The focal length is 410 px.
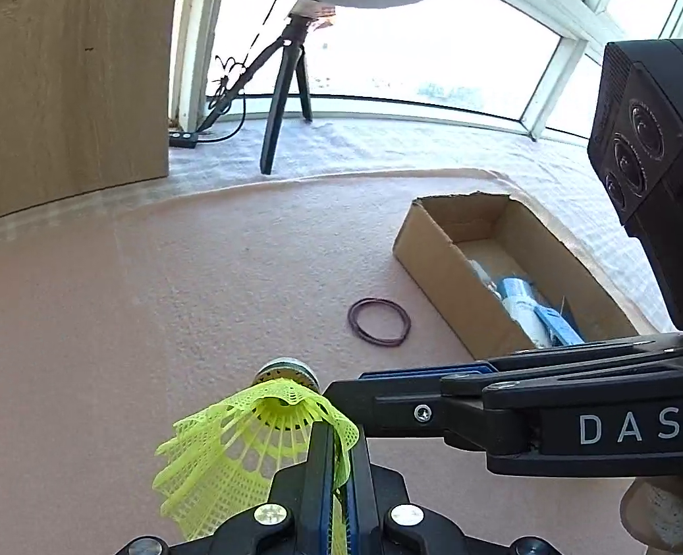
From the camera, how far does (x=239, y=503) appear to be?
0.121 meters

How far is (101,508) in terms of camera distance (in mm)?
169

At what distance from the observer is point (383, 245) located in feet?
1.329

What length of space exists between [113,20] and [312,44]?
0.353 metres

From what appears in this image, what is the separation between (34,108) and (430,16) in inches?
25.59

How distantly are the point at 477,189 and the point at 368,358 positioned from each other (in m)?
0.389

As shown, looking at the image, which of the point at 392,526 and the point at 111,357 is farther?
the point at 111,357

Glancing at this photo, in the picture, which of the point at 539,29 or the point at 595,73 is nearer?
the point at 539,29

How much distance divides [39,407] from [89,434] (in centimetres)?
4.3

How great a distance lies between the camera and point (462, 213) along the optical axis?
16.35 inches

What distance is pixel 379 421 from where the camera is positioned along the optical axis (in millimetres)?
112

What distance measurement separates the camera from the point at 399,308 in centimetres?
34.2

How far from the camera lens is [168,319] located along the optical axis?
0.275m

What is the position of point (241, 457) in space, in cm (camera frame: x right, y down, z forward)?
(-3.4, 6.1, 12.5)

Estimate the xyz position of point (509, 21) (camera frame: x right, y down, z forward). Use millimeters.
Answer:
(362, -573, 706)

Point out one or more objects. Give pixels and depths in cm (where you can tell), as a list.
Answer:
- pink desk [71,338]: 23.9 cm
- open cardboard box [440,252]: 33.7 cm
- dark rubber band [379,321]
- tripod [285,87]: 43.1 cm
- yellow shuttlecock [256,457]: 12.7 cm

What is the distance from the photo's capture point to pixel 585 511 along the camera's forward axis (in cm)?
24.1
